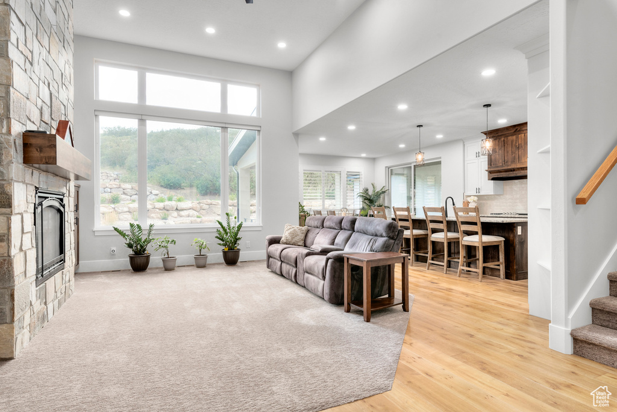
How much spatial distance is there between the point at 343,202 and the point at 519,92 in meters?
6.22

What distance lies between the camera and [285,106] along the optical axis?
6.91m

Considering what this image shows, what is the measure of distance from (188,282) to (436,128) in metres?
5.47

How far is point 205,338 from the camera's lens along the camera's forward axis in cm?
262

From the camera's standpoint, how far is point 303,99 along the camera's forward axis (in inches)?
253

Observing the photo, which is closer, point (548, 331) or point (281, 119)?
point (548, 331)

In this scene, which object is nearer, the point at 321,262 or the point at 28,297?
the point at 28,297

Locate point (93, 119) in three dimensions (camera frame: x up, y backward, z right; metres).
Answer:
(1.41, -5.51, -3.51)

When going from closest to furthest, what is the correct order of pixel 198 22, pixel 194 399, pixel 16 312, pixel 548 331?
pixel 194 399, pixel 16 312, pixel 548 331, pixel 198 22

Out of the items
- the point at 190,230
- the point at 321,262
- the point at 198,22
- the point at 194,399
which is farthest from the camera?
the point at 190,230

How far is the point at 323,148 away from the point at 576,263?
7075 millimetres

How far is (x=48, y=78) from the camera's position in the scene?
3104 mm

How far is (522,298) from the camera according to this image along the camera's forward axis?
12.2 ft

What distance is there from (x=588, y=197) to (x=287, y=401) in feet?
7.54

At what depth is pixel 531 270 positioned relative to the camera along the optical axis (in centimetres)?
317

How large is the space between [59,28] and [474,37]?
4.08 m

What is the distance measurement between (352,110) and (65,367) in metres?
4.65

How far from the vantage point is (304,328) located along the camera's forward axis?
2814mm

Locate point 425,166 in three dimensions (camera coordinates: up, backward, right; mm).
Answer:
(1069, -9211, 3198)

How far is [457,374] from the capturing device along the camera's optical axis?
2.03 m

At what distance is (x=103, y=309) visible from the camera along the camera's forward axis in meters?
3.41

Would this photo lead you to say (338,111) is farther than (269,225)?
No

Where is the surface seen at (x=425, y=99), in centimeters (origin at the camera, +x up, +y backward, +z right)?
(154, -486, 168)
